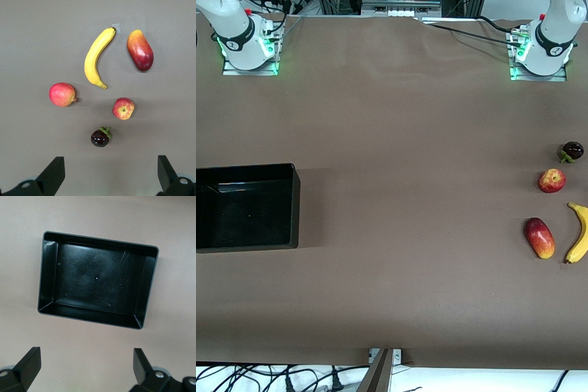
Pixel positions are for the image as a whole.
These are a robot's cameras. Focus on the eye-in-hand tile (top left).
the apple at 123,108 alignment move from the tool axis	1.5 cm right, 0.7 cm up.
the yellow banana at 97,57 lateral offset from the fingertips	6.7 cm left.
in-plane offset from the gripper's centerline to the oblong red-yellow fruit at 140,50	6.1 cm right, 17.8 cm up.
tool tip to the pinkish-red round fruit at 62,94	36.2 cm.
lateral correction for the green stem at 105,131	Left.
forward reach from the jaw tips to the apple at 123,108	32.0 cm.
